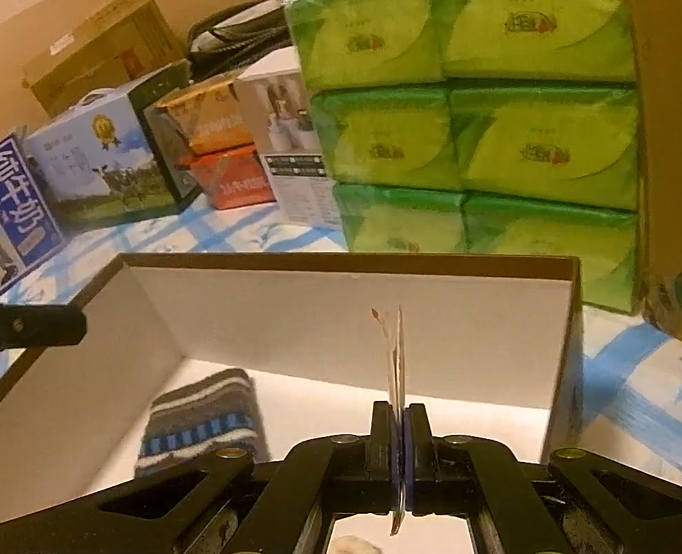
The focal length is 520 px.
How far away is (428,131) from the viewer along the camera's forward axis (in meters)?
0.364

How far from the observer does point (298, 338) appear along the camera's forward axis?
13.62 inches

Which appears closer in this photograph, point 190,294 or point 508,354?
point 508,354

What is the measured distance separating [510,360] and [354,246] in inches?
9.43

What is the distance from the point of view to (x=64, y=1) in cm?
124.3

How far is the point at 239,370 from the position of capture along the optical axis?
15.38 inches

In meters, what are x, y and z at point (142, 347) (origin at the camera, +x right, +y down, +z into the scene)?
(-0.167, 0.058, 0.411)

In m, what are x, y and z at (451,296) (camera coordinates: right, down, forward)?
(0.056, 0.010, 0.260)

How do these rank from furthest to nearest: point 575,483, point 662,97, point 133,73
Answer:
point 133,73
point 662,97
point 575,483

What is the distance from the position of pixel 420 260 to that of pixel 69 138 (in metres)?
0.698

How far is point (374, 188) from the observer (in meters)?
0.431

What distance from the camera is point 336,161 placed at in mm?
438

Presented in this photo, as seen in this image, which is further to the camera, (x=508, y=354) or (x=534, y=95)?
(x=534, y=95)

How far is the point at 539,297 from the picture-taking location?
23.3cm

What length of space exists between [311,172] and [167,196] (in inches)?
12.36

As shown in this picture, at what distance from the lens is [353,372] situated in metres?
0.346

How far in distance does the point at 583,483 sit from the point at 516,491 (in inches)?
0.50

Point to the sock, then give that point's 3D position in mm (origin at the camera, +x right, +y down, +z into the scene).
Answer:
(205, 422), at (-98, 102, 349)
